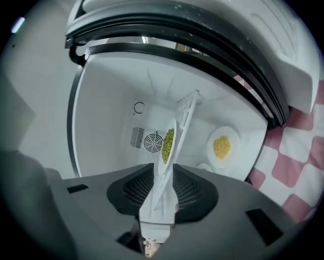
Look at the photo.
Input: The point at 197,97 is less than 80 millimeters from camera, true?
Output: Nope
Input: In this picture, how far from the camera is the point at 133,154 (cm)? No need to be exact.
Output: About 32 centimeters
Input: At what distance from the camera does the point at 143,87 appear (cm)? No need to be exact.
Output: About 18 centimeters
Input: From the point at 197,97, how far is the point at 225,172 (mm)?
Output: About 259 millimeters
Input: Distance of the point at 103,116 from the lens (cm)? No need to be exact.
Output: About 16 centimeters
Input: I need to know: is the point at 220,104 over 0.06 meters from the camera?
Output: Yep
